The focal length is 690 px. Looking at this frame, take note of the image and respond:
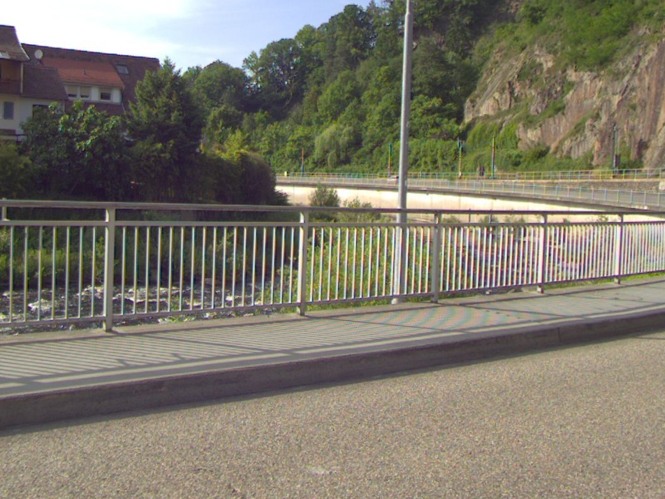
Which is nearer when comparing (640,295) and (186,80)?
(640,295)

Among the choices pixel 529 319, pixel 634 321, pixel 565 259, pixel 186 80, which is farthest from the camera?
pixel 186 80

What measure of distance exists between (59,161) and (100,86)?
14341 mm

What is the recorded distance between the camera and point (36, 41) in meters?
60.8

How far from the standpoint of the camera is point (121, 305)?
21.7 ft

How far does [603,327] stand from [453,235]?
2.07 meters

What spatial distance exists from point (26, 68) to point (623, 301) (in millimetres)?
49153

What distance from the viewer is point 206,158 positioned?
54174mm

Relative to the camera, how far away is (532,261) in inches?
444

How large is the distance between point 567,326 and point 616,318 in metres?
1.22

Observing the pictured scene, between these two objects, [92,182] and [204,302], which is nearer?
[204,302]

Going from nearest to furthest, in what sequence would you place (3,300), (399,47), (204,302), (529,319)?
(3,300) → (204,302) → (529,319) → (399,47)

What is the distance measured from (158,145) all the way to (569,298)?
42.0m

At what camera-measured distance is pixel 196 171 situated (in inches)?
2022

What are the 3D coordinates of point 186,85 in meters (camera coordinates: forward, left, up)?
(51.26, 11.20, 12.13)

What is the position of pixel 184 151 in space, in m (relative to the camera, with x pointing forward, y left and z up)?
(49.43, 10.96, 6.94)

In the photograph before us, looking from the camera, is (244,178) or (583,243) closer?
(583,243)

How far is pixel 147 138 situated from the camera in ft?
159

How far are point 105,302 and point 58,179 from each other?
43.9 m

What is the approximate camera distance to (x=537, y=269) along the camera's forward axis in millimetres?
11379

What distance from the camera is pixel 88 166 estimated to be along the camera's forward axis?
44.7 m

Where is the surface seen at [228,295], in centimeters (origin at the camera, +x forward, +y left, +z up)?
(734, 113, -47)

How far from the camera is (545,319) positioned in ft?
28.4
